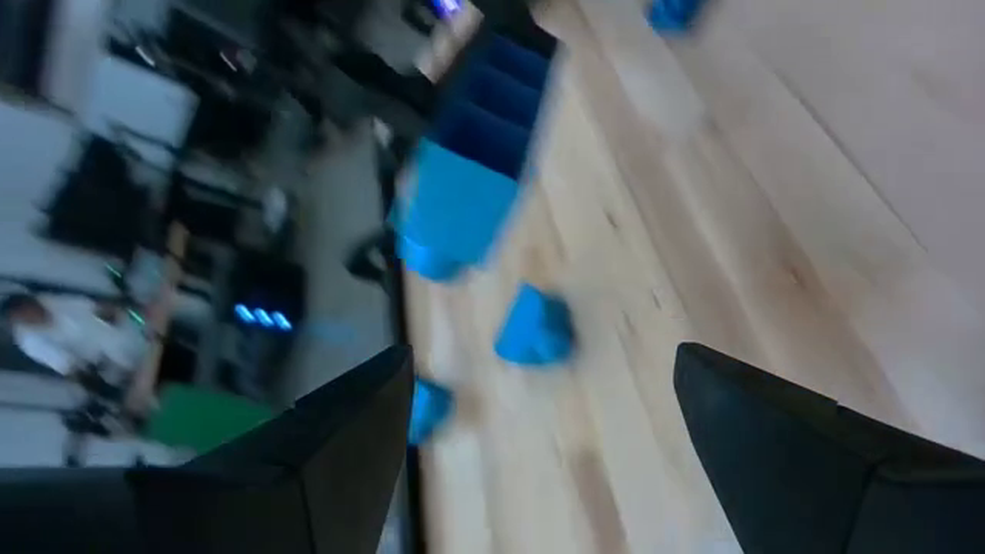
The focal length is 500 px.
Input: How long is a straight line from the fingertips to the blue block near (534, 343)?
Options: 21 inches | 40 inches | 11 inches | 77 inches
Output: 11 inches
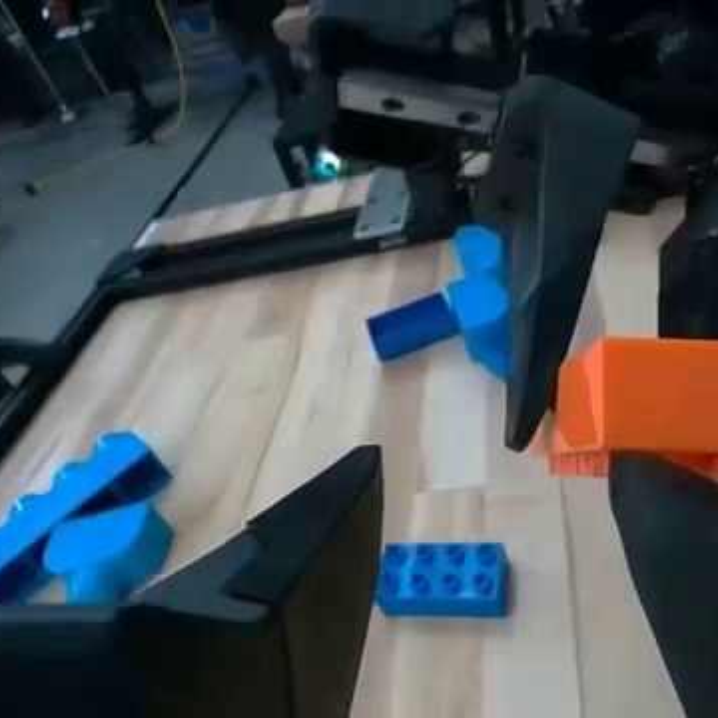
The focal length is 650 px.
Input: How long is a straight line from the fingertips to the blue studded block near (479, 296)?
Options: 7 inches | 14 inches
Output: 14 inches
